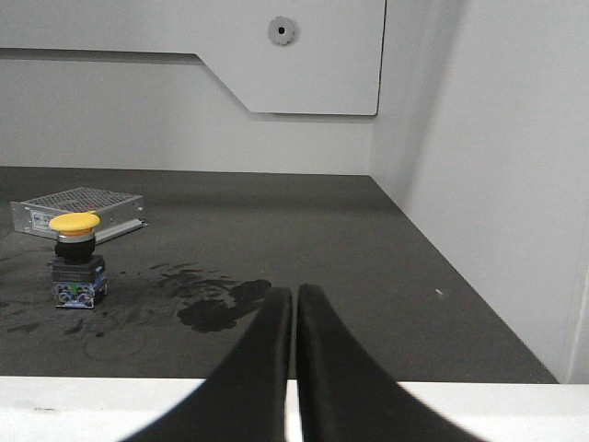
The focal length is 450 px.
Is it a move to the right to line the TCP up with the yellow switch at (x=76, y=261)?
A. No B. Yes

A

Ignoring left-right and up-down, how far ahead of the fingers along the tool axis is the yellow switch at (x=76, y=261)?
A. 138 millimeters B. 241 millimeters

B

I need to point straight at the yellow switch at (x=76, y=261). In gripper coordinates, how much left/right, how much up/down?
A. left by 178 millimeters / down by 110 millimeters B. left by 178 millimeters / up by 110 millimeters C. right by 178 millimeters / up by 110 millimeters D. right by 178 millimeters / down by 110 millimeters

A

